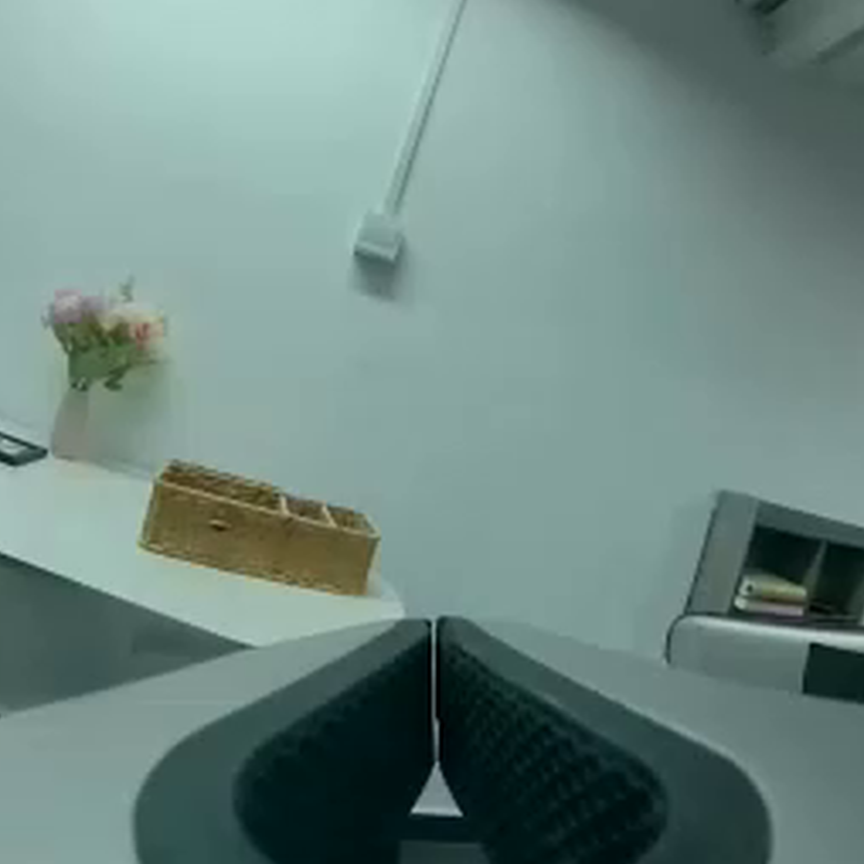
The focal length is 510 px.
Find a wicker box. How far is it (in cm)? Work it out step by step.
Position in the image: (256, 525)
Opposite edges: (151, 503), (376, 560)
Size in the image = √((376 - 151)² + (560 - 503)²) = 232 px
Real size ≈ 31.4 cm
Depth = focal length × real size / size in the image = 510 × 31.4 / 232 = 69.0 cm
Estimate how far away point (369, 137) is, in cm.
111.8
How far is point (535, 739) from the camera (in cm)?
7.4
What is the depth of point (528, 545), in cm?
115.3
